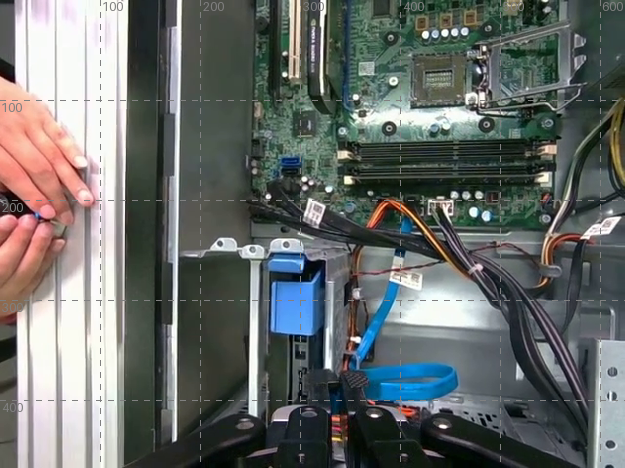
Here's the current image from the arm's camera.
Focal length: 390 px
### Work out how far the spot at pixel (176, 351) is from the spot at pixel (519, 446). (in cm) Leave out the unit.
15.9

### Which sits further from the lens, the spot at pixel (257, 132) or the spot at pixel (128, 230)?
spot at pixel (257, 132)

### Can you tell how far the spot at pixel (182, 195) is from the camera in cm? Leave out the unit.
20.2

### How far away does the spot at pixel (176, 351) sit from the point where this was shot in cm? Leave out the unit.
20.0

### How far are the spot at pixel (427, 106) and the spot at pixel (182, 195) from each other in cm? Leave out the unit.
21.4

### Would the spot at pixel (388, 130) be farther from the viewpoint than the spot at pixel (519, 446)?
yep

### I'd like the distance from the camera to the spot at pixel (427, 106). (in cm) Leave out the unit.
31.3

